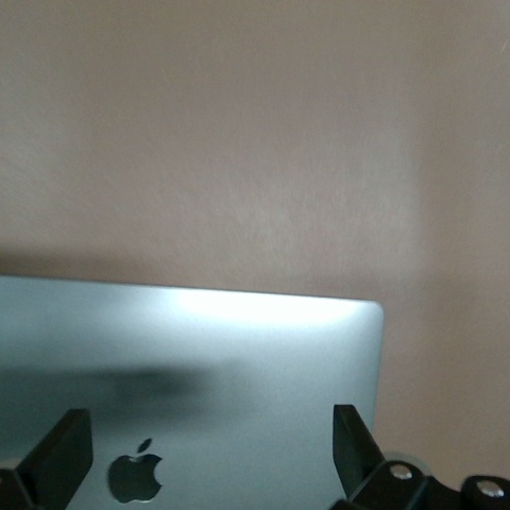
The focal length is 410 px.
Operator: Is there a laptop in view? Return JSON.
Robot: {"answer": true}
